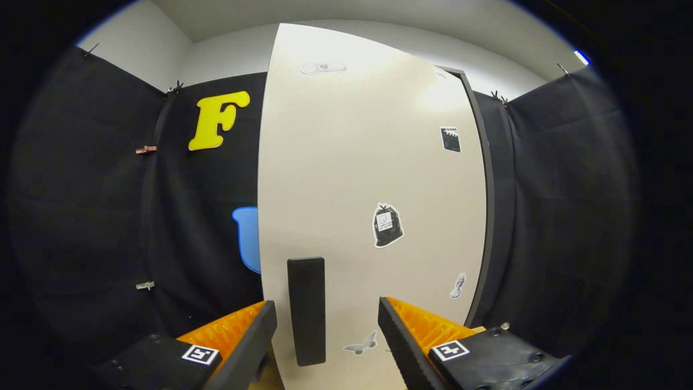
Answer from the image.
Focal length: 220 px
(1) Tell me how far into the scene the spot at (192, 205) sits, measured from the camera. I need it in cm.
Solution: approx. 72.4 cm
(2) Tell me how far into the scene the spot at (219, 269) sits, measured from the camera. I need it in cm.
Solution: approx. 70.2 cm
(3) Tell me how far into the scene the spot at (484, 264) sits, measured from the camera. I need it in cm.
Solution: approx. 29.9 cm
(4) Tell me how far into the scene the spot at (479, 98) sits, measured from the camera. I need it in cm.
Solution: approx. 87.2 cm
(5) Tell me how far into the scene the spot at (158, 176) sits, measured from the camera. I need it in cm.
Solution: approx. 69.9 cm
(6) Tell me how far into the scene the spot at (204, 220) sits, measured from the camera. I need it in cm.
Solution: approx. 72.5 cm
